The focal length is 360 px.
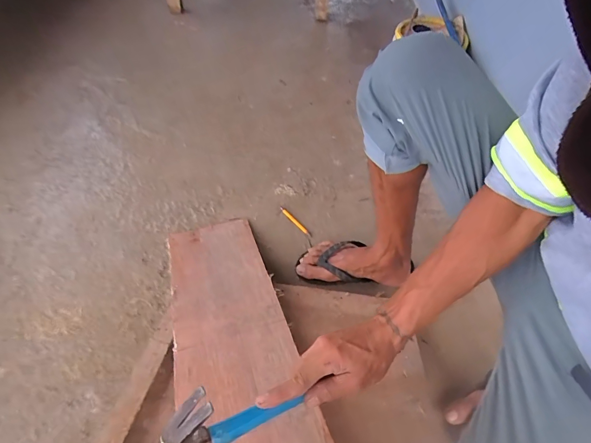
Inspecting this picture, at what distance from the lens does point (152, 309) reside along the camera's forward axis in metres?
0.705

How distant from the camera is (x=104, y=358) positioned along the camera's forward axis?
649 mm

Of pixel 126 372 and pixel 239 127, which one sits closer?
pixel 126 372

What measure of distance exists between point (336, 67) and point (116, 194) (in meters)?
0.822

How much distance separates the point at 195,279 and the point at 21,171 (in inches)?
22.66

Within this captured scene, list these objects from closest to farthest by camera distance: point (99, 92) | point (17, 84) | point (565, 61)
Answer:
point (565, 61) < point (99, 92) < point (17, 84)

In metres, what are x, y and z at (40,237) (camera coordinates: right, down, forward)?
(-0.562, 0.035, 0.790)

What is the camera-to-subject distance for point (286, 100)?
3.658ft

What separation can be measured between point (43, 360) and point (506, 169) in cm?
78.5

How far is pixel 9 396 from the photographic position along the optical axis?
23.86 inches

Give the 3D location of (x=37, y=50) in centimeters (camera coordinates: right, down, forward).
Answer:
(-78.8, -52.4, 109.7)

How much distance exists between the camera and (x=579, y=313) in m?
0.314

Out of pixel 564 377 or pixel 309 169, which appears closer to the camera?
pixel 564 377

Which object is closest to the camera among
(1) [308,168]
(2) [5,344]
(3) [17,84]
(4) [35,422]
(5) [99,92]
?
(4) [35,422]

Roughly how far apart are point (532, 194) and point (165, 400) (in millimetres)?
546

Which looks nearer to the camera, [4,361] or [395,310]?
[395,310]

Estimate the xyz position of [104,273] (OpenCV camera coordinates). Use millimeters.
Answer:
(-396, 108, 745)

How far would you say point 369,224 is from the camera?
2.732 feet

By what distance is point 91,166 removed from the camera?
908mm

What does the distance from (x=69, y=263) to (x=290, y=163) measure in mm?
563

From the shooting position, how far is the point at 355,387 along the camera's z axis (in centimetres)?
39.0

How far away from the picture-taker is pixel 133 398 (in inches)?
19.82

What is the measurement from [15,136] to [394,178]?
95.1 centimetres
